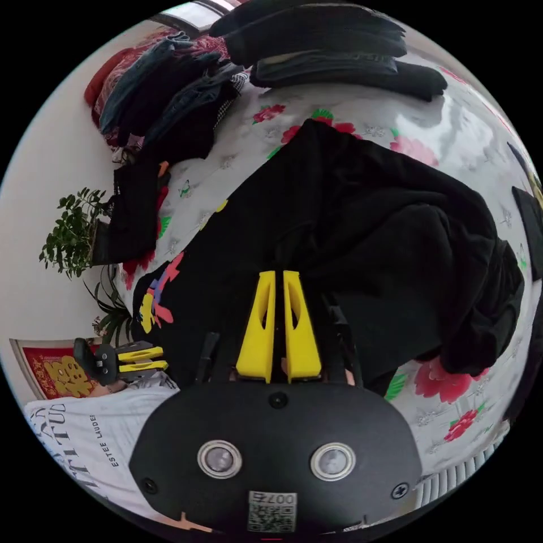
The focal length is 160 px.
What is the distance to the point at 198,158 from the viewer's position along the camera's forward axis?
1.297 feet

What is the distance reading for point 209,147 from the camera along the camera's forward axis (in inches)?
14.41

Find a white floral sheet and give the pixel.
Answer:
[362,116]

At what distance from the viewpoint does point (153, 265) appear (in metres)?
0.446
